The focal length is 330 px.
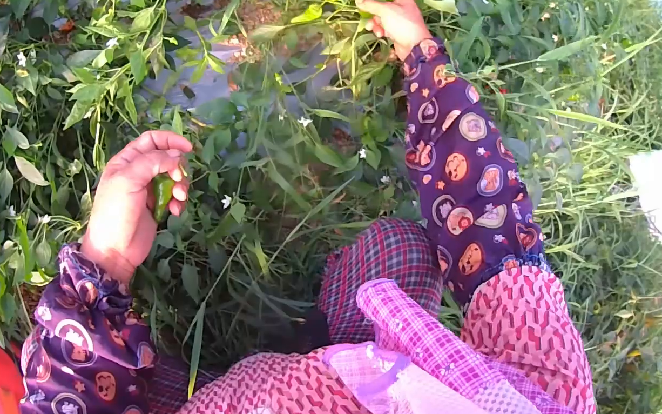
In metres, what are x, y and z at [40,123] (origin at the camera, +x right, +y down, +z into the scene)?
(-0.425, -0.126, 0.340)

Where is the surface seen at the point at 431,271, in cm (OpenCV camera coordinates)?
(11.1, 7.0, 34.8)

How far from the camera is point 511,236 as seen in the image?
0.271 metres

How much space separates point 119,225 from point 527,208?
39.2 cm

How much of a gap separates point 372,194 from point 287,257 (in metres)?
0.200

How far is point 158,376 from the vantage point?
1.104ft

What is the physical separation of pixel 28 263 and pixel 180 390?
0.262m

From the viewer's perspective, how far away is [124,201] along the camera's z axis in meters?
0.228

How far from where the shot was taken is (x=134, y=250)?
0.836 feet

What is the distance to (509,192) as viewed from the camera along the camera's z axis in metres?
0.315

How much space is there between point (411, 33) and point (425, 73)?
65 mm

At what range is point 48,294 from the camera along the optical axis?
19.7 centimetres

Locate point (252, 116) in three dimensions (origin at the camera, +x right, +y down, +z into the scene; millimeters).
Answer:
(-110, -129, 453)

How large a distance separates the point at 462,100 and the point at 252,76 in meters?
0.385

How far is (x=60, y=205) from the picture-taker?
0.354 meters

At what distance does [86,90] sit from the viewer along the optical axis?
31.3 cm

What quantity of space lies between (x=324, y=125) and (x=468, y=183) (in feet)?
1.159

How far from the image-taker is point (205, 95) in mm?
540
